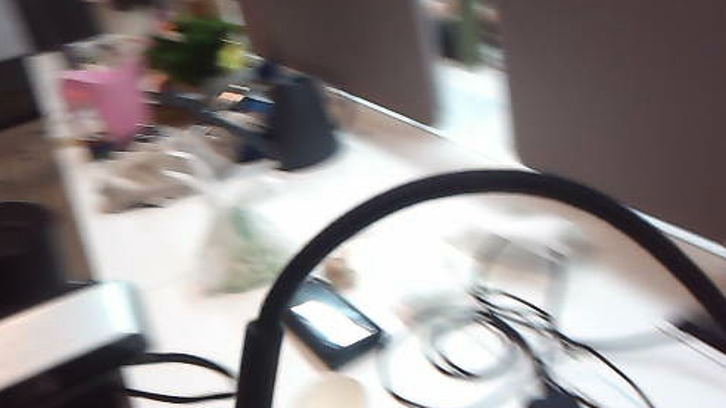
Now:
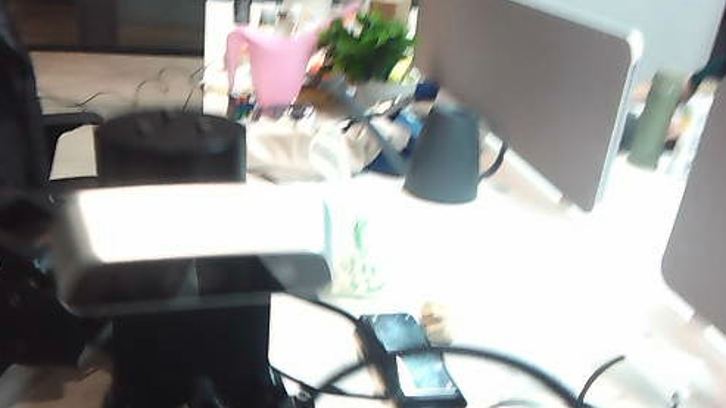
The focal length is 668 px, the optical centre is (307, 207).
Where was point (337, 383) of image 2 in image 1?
hidden
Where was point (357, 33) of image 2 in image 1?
[181, 38]
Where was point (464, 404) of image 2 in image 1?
[382, 334]
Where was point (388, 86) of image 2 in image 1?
[228, 78]
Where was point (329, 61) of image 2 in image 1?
[164, 74]
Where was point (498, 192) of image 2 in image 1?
[361, 136]
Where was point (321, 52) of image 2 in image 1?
[155, 68]
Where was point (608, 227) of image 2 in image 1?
[464, 131]
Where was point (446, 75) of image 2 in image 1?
[282, 47]
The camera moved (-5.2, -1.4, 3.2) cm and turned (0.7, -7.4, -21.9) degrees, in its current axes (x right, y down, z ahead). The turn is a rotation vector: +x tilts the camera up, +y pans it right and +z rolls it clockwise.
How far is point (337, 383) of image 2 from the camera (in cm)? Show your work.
In image 1: hidden, so can't triangulate
Depth by eye ≈ 79.1 cm
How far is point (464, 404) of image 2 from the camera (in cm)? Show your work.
In image 1: (382, 334)
Lens distortion: small
With the camera's turn undone = (382, 334) rotated by (-0.7, 7.4, 21.9) degrees = (413, 380)
Parallax in x = 413 - 464 = -51 px
Pixels from centre = 413 - 307 = 106 px
Depth = (focal length · move right - pixels from centre · move ahead) / parallax = (668 · (-5.2) - 106 · 3.2) / (-51) = (-3473.6 - 339.2) / (-51) = -3812.8 / (-51) = 74.8 cm
